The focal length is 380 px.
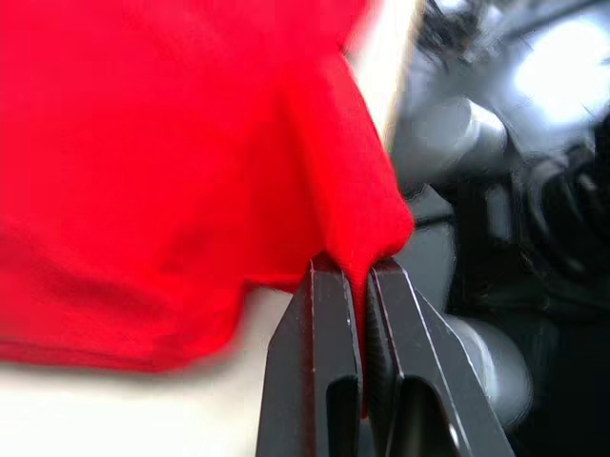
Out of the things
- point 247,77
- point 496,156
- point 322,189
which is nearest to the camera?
point 322,189

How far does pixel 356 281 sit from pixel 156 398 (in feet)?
0.243

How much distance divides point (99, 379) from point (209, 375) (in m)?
0.030

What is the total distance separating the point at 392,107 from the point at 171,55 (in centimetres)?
10.7

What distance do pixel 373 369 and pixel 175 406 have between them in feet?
0.230

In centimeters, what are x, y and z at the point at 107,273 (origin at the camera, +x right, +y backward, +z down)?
(-5.8, -10.8, 1.4)

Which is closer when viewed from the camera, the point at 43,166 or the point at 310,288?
the point at 310,288

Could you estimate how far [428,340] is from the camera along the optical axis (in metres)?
0.062

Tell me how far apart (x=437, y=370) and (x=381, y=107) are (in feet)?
0.504

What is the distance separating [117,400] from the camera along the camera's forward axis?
0.344 ft

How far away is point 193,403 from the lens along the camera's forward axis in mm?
109

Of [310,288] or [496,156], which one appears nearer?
[310,288]

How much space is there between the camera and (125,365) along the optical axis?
0.339 ft

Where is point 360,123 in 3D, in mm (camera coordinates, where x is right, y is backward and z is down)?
(16, -110, -31)

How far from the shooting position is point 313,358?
0.059 metres

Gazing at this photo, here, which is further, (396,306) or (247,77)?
(247,77)

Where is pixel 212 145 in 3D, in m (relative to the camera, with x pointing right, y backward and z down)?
(-0.034, -0.137, -0.030)

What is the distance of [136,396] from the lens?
10.6cm

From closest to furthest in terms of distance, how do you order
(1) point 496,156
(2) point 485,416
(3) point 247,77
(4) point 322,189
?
(2) point 485,416
(4) point 322,189
(3) point 247,77
(1) point 496,156

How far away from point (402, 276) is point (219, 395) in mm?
71

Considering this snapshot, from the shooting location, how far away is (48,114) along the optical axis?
0.404 ft

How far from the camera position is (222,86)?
5.73 inches

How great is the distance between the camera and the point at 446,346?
0.062 metres
